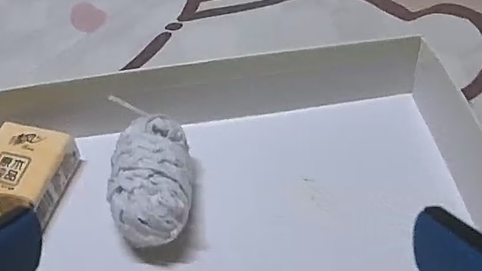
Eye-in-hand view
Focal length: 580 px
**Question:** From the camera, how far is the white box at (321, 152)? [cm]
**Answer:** ~36.6 cm

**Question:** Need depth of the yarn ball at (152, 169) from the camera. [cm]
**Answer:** ~31.0 cm

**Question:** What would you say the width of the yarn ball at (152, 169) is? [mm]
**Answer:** ~46 mm

